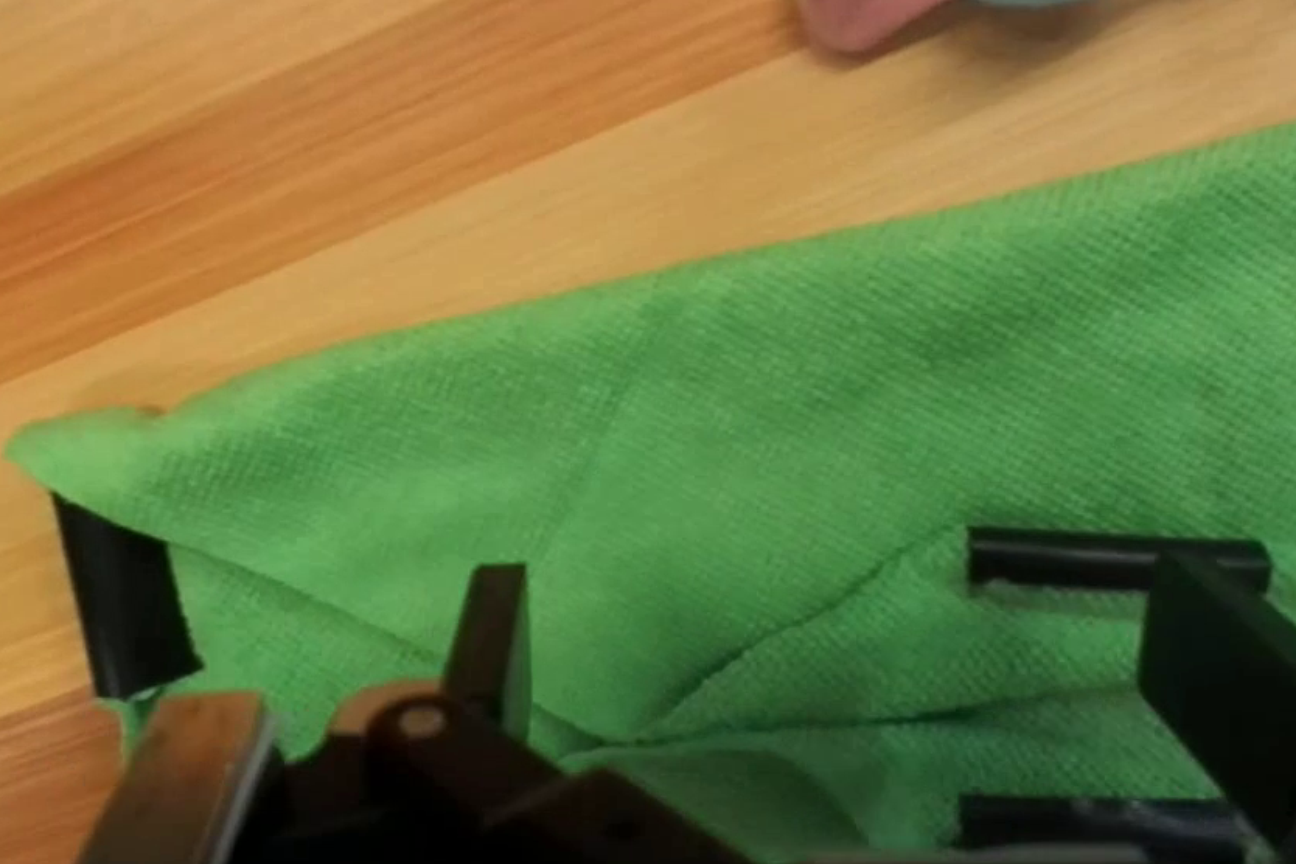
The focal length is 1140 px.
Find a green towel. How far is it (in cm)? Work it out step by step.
Position in the image: (906, 383)
Edges: (826, 235), (960, 795)
Size in pixels = √((960 - 826)² + (795 - 235)²) = 576 px
Actual size ≈ 11.0 cm
Distance = focal length · actual size / size in pixels = 1140 · 11.0 / 576 = 21.8 cm
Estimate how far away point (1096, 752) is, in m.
0.218
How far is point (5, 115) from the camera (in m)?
0.226
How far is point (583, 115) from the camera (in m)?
0.222
